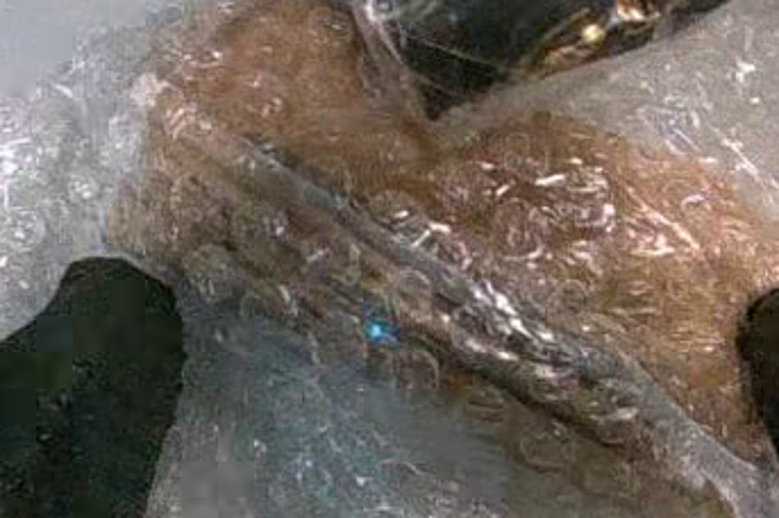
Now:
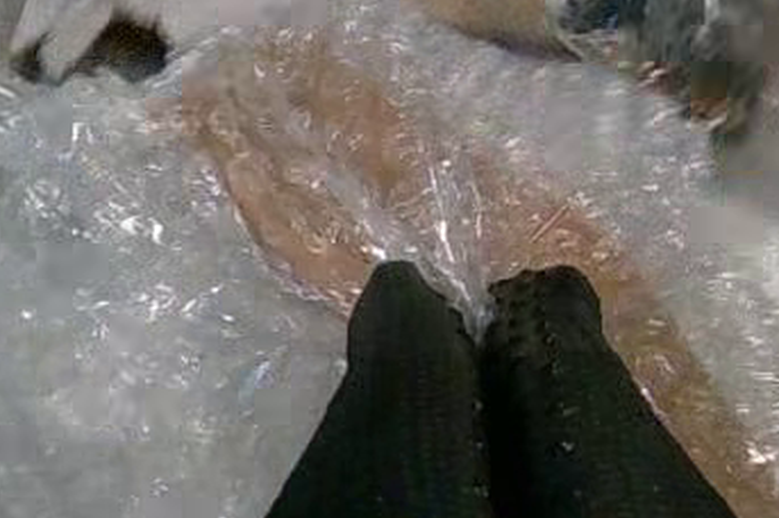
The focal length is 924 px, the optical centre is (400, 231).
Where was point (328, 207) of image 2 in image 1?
moved
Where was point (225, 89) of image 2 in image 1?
moved
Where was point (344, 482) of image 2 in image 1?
on the gripper
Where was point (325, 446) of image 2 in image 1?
on the gripper
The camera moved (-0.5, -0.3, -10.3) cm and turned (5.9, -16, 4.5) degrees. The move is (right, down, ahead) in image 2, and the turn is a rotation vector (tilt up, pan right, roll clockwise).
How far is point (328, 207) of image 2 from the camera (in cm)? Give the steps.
Match in image 1: it moved, so can't triangulate
Depth by eye ≈ 11.7 cm
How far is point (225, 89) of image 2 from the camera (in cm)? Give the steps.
Match in image 1: it moved, so can't triangulate
Depth by eye ≈ 12.4 cm
